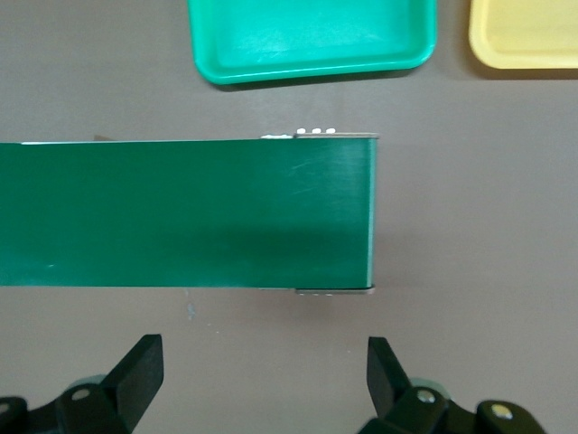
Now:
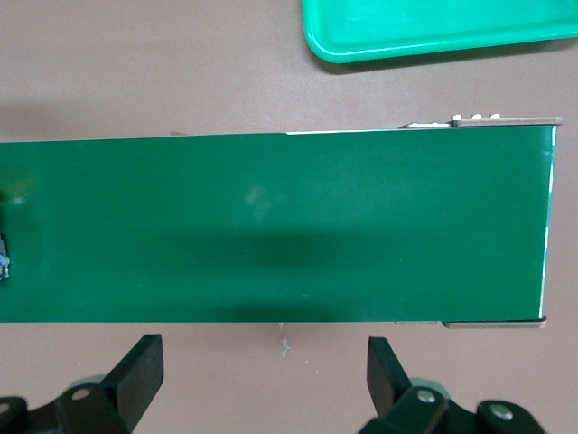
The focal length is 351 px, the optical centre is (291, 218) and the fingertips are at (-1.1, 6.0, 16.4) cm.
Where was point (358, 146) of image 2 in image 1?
[221, 152]
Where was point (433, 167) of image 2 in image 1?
[279, 169]
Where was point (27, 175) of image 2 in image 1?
out of view
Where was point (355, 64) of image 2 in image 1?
[238, 84]
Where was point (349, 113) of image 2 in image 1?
[237, 123]
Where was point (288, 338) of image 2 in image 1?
[192, 305]
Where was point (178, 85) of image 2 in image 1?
[99, 97]
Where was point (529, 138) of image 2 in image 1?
[351, 148]
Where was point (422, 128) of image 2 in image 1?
[271, 139]
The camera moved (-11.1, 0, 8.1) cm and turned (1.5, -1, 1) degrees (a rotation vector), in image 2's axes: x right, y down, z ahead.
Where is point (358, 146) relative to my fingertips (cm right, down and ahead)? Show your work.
Match in image 1: (221, 152)
Lens distortion: small
Without the rotation = (221, 152) rotated by (-1.5, 1, -1) degrees = (227, 163)
Disparity in x = 227 − 358 = -131 px
Pixels from centre = 227 − 291 = -64 px
Depth = (focal length × move right − pixels from centre × move ahead) ÷ disparity = (351 × (-11.1) − (-64) × 8.1) ÷ (-131) = (-3896.1 − (-518.4)) ÷ (-131) = -3377.7 ÷ (-131) = 25.8 cm
Right of the camera = (x − centre x) × depth ÷ focal length = (358 − 291) × 25.8 ÷ 351 = 4.9 cm
Down from the camera = (y − centre y) × depth ÷ focal length = (146 − 218) × 25.8 ÷ 351 = -5.3 cm
From the fingertips = (right, down, depth) − fingertips = (4.9, -5.3, 25.8) − (-1.1, 6.0, 16.4) = (6.0, -11.3, 9.4) cm
Between the fingers? no
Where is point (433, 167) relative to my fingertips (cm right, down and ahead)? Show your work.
Match in image 1: (279, 169)
Lens distortion: small
Without the rotation = (279, 169) rotated by (-1.5, 1, -1) degrees = (284, 179)
Disparity in x = 284 − 433 = -149 px
Pixels from centre = 284 − 291 = -7 px
Depth = (focal length × move right − pixels from centre × move ahead) ÷ disparity = (351 × (-11.1) − (-7) × 8.1) ÷ (-149) = (-3896.1 − (-56.7)) ÷ (-149) = -3839.4 ÷ (-149) = 25.8 cm
Right of the camera = (x − centre x) × depth ÷ focal length = (433 − 291) × 25.8 ÷ 351 = 10.4 cm
Down from the camera = (y − centre y) × depth ÷ focal length = (167 − 218) × 25.8 ÷ 351 = -3.7 cm
From the fingertips = (right, down, depth) − fingertips = (10.4, -3.7, 25.8) − (-1.1, 6.0, 16.4) = (11.5, -9.7, 9.4) cm
Between the fingers? no
